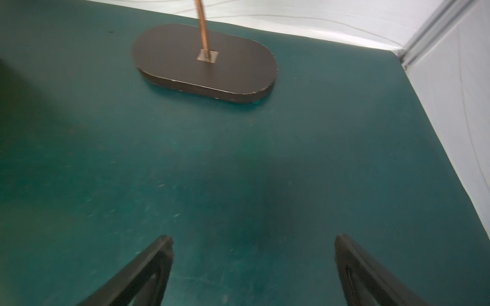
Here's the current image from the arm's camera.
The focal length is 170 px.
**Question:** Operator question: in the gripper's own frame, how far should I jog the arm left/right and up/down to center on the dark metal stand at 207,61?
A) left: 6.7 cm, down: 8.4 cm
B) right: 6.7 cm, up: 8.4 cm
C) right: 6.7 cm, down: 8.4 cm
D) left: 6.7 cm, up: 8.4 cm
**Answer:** D

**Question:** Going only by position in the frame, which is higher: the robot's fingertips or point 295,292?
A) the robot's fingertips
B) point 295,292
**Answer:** A

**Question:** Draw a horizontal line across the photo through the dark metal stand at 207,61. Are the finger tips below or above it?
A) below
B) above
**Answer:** A

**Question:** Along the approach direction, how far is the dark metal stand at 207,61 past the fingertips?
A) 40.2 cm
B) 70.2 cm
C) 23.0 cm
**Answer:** C

